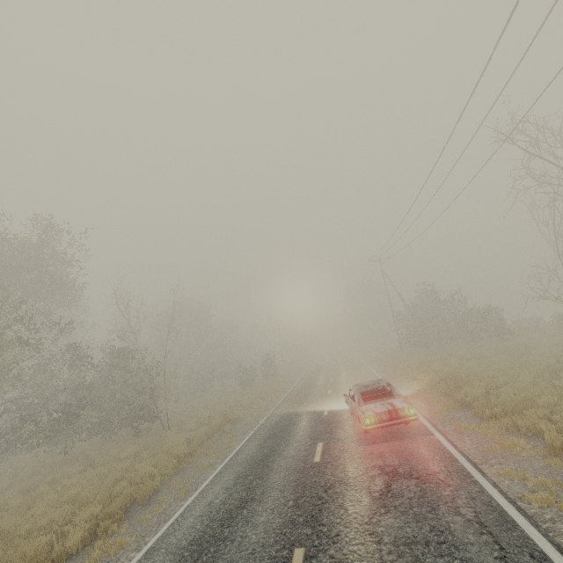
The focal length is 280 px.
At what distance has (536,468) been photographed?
6074 mm

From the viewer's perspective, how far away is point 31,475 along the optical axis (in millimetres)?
14320

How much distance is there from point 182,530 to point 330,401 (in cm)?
1051

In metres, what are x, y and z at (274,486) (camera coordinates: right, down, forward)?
(-0.19, 5.35, 7.33)

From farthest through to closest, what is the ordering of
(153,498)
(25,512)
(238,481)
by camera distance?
(25,512)
(153,498)
(238,481)

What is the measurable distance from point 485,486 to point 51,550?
1064 centimetres

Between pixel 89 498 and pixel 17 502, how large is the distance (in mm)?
4381

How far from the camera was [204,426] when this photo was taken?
687 inches

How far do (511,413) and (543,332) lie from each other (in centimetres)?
1865

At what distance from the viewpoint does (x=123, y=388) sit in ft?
67.4

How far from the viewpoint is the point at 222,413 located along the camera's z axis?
19344 mm

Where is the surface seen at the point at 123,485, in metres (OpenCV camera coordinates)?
(-5.53, 7.13, 9.85)

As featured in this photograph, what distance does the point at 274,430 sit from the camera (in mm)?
12688

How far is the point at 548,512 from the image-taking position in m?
4.77

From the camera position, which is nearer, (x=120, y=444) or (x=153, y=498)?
(x=153, y=498)

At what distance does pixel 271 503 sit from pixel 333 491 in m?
1.48

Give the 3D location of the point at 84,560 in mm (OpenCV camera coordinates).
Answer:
(-4532, 6438, 6488)

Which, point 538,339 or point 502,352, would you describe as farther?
point 538,339

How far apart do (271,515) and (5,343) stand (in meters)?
14.3

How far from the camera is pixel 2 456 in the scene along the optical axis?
65.2 feet

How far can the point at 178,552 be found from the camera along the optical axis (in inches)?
223

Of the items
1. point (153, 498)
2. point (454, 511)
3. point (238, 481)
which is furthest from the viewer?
point (153, 498)
